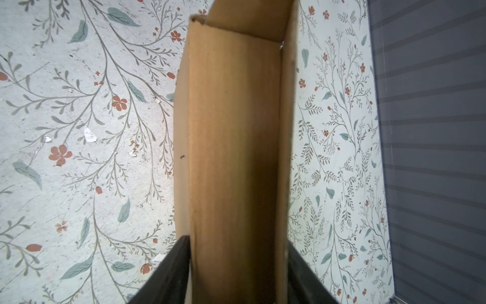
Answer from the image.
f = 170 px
- in gripper frame, up/down to the box at column 235, row 87? Reply in plain English.
- Go 7.7 cm up.
- tcp to the box at column 235, row 87 along the approach axis, how far
Reply in plain English.
- 1.8 cm along the approach axis.
